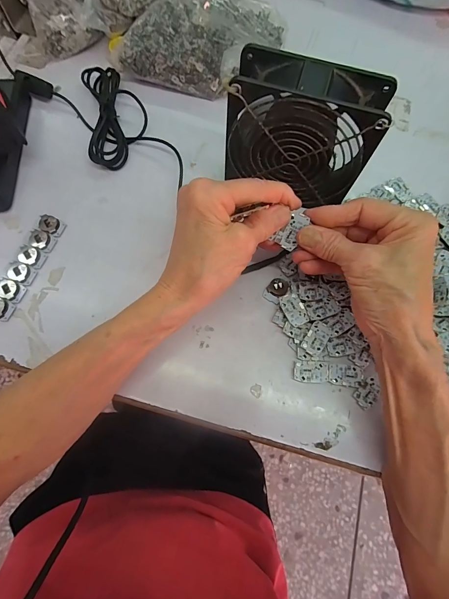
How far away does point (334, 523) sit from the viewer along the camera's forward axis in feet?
3.008

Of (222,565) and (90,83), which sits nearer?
(222,565)

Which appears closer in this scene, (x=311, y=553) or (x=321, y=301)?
(x=321, y=301)

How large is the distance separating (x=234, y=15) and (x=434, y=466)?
0.473 meters

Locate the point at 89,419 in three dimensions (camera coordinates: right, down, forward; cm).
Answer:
(-10.4, 9.3, 24.1)

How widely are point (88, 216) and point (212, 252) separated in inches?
7.01

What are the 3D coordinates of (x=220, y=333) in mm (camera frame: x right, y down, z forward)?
(-4, 30, 277)

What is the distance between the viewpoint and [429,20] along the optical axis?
0.415 m

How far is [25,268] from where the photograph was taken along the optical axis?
286 mm

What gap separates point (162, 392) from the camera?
259mm

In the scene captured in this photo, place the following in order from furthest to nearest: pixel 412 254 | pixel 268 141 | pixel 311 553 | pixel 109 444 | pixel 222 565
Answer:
pixel 311 553
pixel 109 444
pixel 222 565
pixel 268 141
pixel 412 254

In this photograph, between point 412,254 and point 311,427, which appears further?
point 311,427

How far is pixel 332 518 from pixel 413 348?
978 mm

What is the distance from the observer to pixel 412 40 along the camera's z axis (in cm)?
41.1

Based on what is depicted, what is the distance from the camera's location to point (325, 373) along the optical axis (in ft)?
0.866

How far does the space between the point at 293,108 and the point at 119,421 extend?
1.488 feet

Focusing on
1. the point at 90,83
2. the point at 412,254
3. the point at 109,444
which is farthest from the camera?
the point at 109,444

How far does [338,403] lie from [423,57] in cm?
47.5

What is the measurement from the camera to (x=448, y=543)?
0.200m

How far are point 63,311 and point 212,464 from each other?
34.5 centimetres

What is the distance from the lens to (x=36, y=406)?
0.213 meters

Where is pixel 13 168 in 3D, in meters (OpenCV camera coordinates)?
(-0.215, -0.134, 0.313)

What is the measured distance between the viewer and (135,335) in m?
0.216
